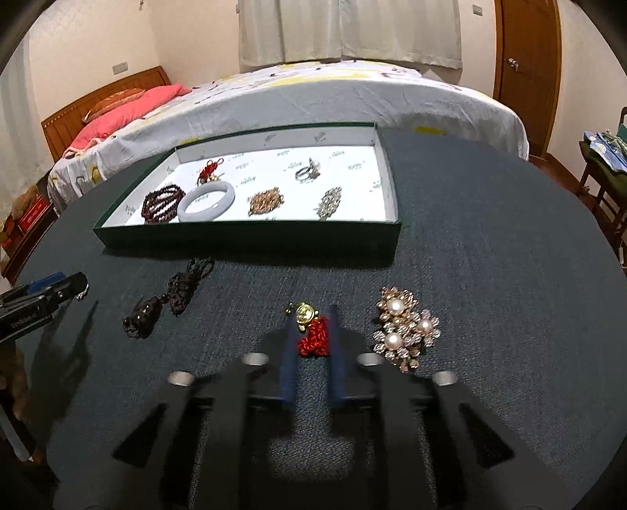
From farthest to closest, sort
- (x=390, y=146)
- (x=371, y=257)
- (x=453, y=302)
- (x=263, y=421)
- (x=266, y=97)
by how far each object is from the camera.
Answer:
(x=266, y=97)
(x=390, y=146)
(x=371, y=257)
(x=453, y=302)
(x=263, y=421)

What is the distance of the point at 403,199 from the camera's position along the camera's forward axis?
0.22 meters

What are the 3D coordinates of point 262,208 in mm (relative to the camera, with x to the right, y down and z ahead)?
(-48, -42, 223)

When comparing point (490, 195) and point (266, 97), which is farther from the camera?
point (266, 97)

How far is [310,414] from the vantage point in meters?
0.10

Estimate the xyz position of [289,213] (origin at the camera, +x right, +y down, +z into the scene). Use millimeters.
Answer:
(-22, -36, 218)

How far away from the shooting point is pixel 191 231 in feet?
0.57

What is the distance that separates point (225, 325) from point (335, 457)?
0.347 ft

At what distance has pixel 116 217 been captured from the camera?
0.782 feet

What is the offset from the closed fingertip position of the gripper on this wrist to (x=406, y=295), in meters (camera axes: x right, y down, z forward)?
(0.057, -0.010, 0.011)

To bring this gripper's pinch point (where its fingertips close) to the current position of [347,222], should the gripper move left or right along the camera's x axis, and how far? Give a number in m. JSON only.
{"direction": "right", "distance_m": 0.020}

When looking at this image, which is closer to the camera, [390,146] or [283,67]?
[390,146]

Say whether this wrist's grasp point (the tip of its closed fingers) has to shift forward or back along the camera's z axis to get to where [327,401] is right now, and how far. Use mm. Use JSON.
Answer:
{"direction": "back", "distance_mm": 19}

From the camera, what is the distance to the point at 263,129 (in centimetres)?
31.1

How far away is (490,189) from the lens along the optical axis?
0.23 m

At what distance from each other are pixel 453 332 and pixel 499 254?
0.09 metres

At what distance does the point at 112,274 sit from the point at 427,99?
0.60 m

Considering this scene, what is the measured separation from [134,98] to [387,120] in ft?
5.09

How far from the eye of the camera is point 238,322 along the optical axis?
14.8 centimetres

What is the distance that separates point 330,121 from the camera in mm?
452

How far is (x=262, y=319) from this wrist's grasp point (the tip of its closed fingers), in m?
0.04

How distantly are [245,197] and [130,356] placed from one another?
0.19 metres

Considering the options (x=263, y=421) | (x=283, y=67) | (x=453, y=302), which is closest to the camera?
(x=263, y=421)

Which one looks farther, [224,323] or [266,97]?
[266,97]

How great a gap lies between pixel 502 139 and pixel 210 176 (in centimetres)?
60.0

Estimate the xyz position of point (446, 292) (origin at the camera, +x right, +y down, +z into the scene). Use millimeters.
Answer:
(91, 27, 146)

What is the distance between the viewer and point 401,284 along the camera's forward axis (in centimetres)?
15.5
